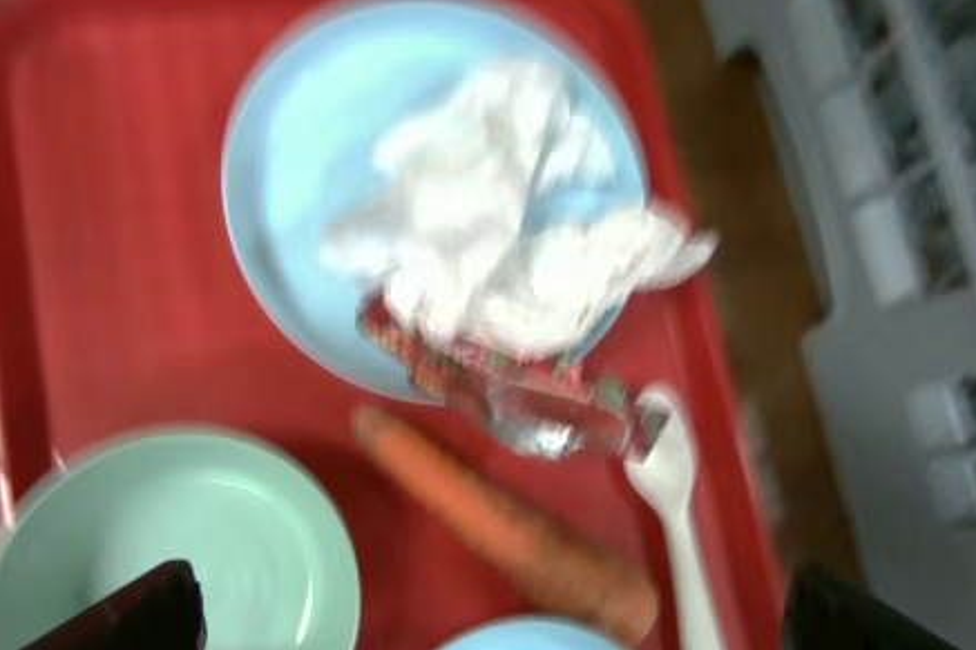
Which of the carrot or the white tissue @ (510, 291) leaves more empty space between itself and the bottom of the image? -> The white tissue.
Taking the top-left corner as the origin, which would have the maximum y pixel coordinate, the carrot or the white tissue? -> The carrot.
